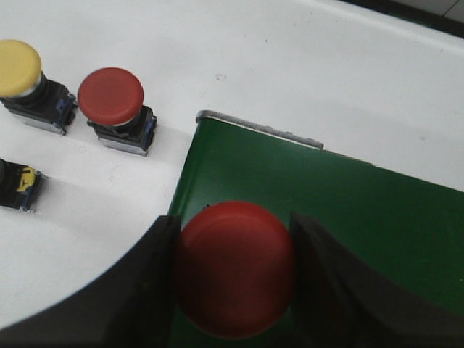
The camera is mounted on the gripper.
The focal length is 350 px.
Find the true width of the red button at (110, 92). 1.5 inches.
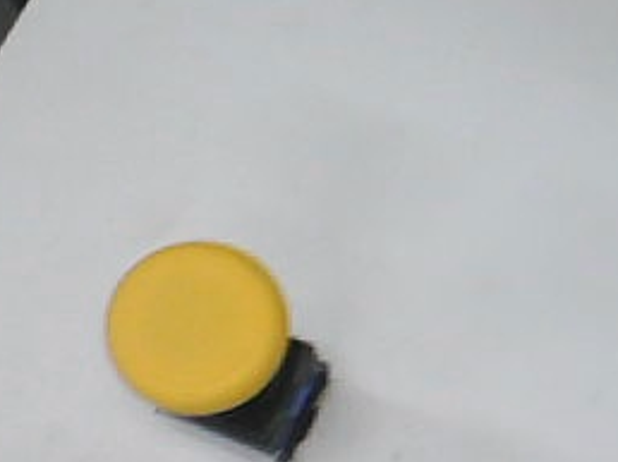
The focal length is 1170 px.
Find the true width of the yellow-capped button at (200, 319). 1.5 inches.
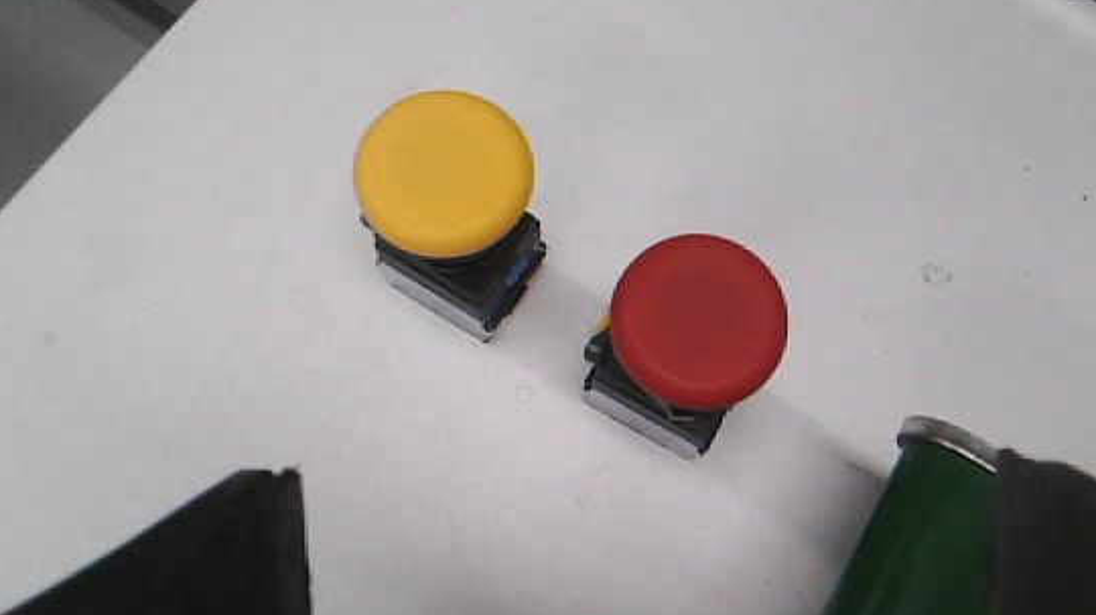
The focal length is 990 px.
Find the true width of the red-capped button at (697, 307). 1.5 inches.
